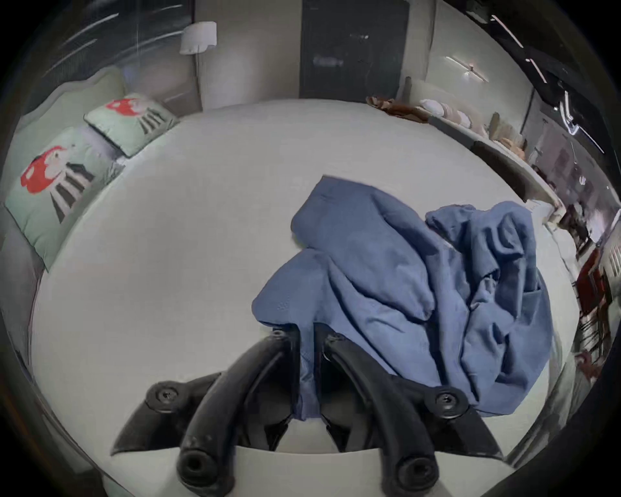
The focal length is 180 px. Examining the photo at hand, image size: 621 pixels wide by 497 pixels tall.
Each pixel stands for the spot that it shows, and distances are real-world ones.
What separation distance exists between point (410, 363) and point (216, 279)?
178 millimetres

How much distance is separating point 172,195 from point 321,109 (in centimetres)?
68.1

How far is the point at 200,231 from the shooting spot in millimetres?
187

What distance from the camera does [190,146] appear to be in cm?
38.2

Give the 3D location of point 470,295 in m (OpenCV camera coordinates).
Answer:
(0.156, 0.046, 0.132)

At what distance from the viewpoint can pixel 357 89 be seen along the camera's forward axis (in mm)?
1904

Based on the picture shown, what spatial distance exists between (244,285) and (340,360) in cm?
10.9

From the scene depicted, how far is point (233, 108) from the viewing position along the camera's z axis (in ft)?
2.405

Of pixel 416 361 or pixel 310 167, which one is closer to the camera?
pixel 416 361

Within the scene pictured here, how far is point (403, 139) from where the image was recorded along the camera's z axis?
438mm

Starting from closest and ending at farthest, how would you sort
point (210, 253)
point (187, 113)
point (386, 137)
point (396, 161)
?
point (210, 253) → point (396, 161) → point (386, 137) → point (187, 113)

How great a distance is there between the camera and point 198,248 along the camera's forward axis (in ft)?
0.565

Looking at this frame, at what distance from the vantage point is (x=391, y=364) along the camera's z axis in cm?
10.9

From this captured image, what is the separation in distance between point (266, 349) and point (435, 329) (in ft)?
0.454

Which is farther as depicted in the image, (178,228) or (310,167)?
(310,167)

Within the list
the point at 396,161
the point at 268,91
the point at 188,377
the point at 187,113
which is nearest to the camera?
the point at 188,377

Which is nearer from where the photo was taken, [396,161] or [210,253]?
[210,253]

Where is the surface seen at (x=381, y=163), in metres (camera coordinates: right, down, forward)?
(0.132, -0.158, 0.306)

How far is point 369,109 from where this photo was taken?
75.9cm

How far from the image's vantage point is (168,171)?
11.48 inches

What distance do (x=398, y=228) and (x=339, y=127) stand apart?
41.9 centimetres

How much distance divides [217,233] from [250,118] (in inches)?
22.64

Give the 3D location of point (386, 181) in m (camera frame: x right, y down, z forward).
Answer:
(0.120, -0.107, 0.265)
